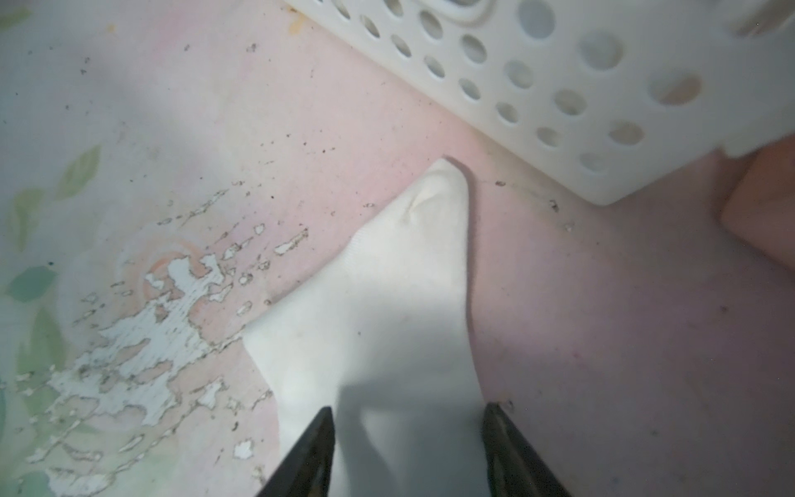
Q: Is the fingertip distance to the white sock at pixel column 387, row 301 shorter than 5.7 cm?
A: Yep.
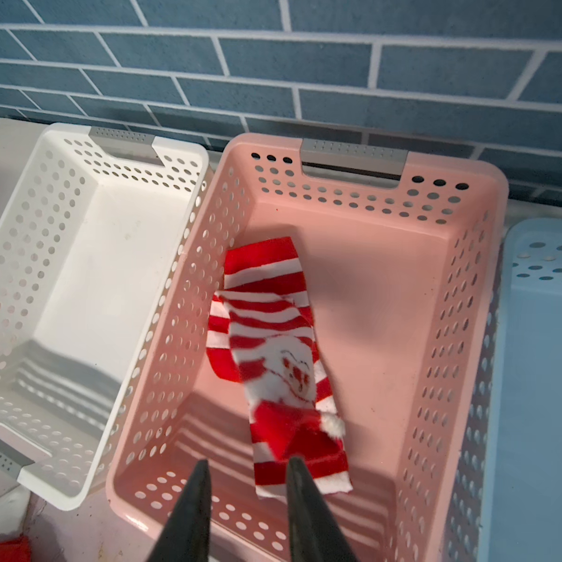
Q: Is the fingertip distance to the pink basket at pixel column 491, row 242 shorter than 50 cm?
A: Yep.
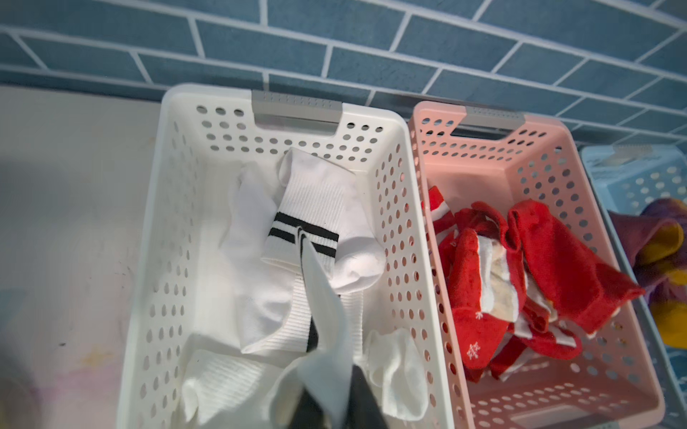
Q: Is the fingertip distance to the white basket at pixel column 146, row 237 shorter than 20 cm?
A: Yep.
